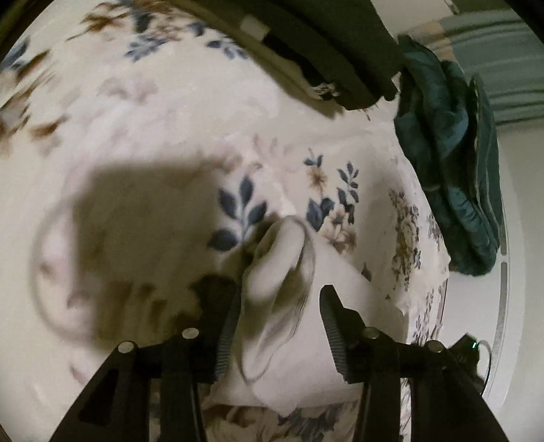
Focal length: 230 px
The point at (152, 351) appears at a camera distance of 0.065 meters.
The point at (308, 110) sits 0.249 meters from the camera.
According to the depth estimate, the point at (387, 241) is 0.347 meters from the camera.
